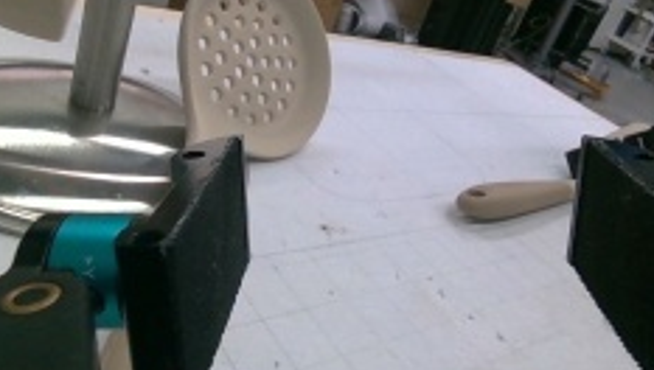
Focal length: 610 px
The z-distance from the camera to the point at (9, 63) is 11.7 in.
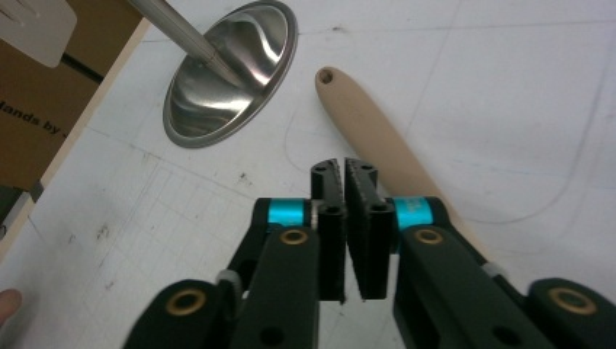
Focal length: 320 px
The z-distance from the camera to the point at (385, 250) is 3.0 in.
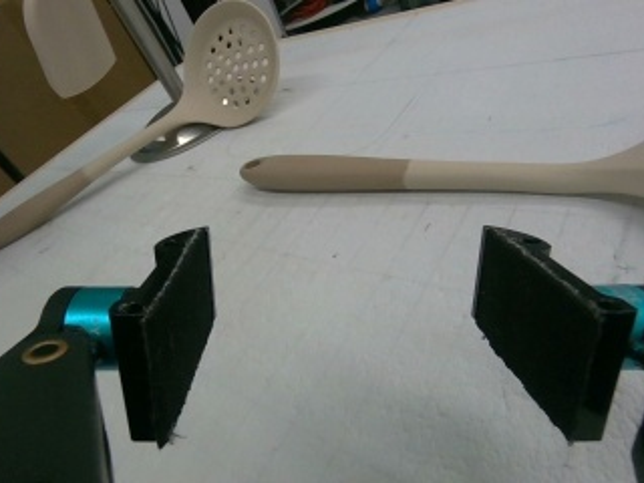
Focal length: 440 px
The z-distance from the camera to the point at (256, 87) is 14.4 in.
